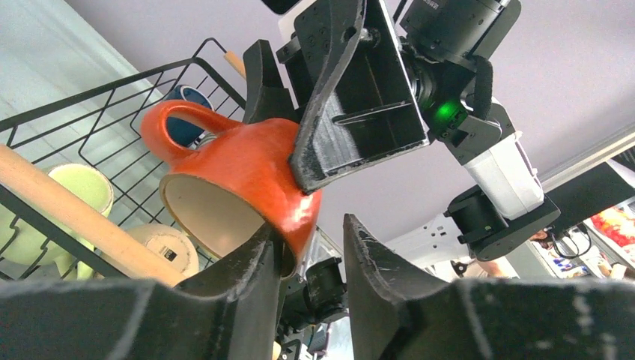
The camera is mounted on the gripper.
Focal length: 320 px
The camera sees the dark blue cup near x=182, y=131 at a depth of 22.2 inches.
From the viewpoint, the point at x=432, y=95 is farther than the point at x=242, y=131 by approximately 5.4 inches.
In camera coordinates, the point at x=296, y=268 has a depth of 5.0 inches.
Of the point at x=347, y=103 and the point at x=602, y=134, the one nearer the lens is the point at x=347, y=103.
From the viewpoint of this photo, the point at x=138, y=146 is 21.4 inches away.
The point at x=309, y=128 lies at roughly 5.0 inches from the camera.
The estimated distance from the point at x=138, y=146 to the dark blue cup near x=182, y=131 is 3.0 inches.
